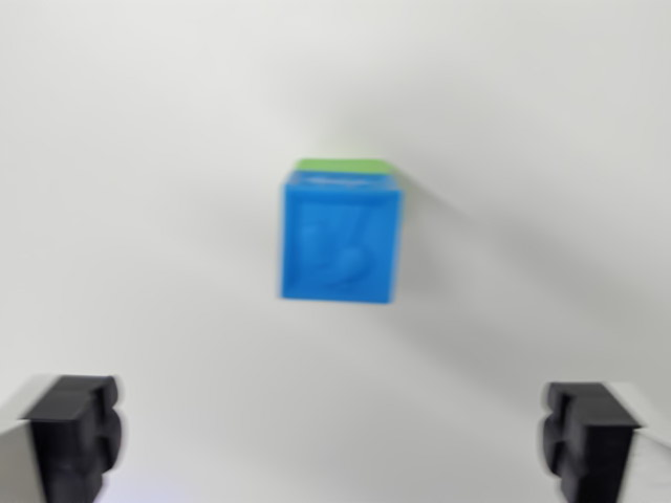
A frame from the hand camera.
Please work out how wide the blue cube is.
(A) 2.0 in
(B) 3.2 in
A
How far from the camera would you say the blue cube is?
(A) 4.2 in
(B) 9.2 in
B
